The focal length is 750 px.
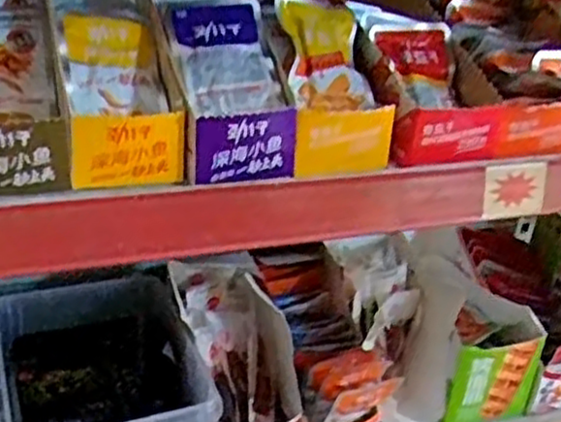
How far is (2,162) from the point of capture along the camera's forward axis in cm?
44.7

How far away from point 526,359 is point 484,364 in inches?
2.10

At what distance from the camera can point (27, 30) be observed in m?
0.532

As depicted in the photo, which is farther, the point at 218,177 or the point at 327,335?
the point at 327,335

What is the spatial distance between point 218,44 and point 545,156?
26.1 cm

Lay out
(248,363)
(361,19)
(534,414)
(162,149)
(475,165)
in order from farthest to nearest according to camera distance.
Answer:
(534,414), (248,363), (361,19), (475,165), (162,149)

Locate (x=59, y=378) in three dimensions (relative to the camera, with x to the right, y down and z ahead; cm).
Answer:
(-19.3, 14.6, 65.9)

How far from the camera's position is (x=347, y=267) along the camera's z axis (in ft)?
2.435

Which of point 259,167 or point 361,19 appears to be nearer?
point 259,167

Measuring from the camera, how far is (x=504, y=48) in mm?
573

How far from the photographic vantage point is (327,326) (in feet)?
2.330

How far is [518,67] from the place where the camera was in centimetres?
59.1

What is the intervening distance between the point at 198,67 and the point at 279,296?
276mm

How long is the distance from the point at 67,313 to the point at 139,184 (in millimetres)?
278

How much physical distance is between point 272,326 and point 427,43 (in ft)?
0.915

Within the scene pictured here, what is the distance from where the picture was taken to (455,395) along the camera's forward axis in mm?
721

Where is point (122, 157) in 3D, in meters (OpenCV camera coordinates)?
(-0.100, -0.034, 0.476)

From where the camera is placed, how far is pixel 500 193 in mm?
550

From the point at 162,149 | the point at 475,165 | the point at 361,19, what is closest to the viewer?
the point at 162,149

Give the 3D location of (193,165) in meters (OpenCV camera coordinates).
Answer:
(-0.057, -0.030, 0.493)

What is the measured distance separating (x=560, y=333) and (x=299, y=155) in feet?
1.433

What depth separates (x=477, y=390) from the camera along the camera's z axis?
0.716 meters

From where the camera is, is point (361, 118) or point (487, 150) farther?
point (487, 150)
